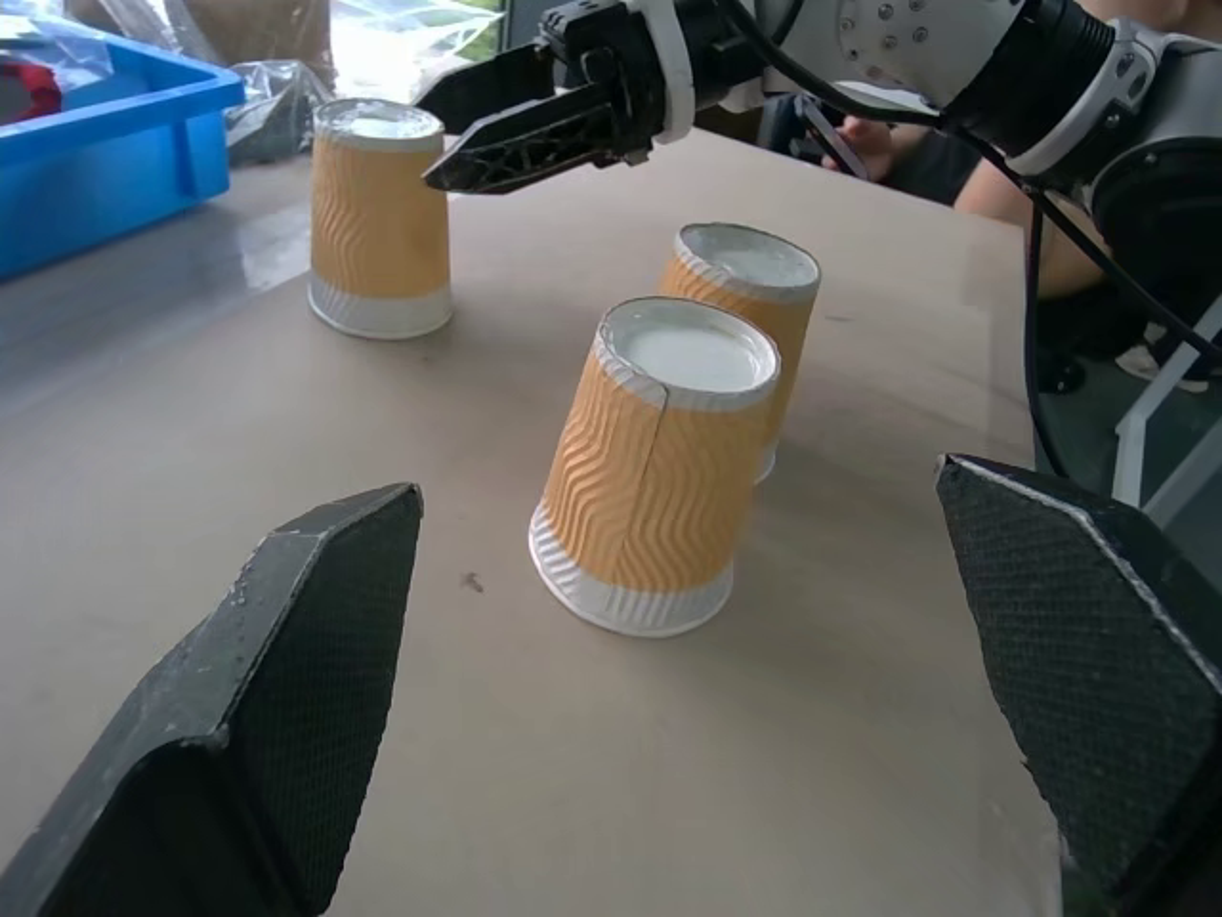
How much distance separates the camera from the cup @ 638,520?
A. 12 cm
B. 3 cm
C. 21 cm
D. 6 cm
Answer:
C.
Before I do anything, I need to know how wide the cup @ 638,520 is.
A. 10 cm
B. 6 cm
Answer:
B.
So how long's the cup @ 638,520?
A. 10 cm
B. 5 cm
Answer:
A.
